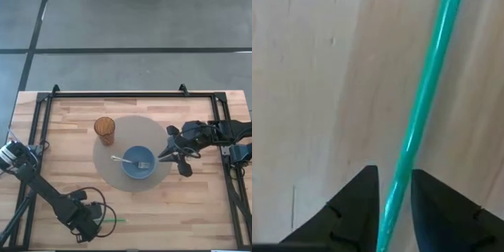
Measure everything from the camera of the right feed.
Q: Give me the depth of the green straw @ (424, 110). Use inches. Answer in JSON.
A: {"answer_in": 4.6}
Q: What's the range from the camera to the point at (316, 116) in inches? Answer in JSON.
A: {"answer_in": 4.5}
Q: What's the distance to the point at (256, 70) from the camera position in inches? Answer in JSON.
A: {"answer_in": 4.3}
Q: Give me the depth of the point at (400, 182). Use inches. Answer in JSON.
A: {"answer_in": 4.9}
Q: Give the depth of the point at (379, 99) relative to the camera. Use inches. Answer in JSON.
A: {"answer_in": 4.5}
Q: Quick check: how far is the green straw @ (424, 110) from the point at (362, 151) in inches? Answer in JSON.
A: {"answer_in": 1.1}
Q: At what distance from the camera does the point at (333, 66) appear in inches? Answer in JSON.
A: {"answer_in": 4.3}
